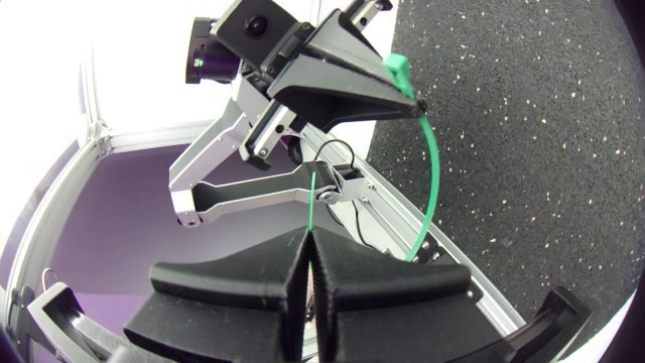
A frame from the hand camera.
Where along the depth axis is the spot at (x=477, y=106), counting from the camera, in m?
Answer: Approximately 0.256 metres.
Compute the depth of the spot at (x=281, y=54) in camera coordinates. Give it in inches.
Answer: Approximately 5.4 inches.
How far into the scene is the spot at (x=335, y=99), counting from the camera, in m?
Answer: Approximately 0.144 metres.
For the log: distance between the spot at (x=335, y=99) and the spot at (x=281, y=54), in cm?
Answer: Approximately 4.7 centimetres.
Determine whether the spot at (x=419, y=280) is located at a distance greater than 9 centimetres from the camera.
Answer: No.
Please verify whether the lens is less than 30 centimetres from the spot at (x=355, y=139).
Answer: No.
